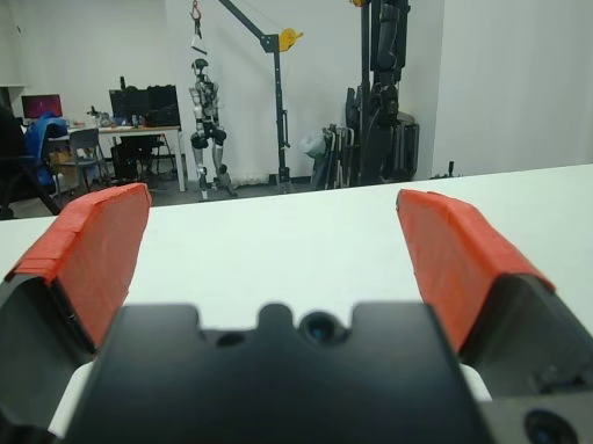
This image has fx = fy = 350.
Along the viewing direction, how far away is pixel (338, 50) (meters)?
Answer:
2.34 m.
Let me know how far beyond pixel (586, 35) pixel (188, 60) sits along the viewing direction. In meters, please.
Answer:
0.57 m.
Is pixel (577, 71) set back farther from the camera than pixel (238, 136)?
Answer:
No.
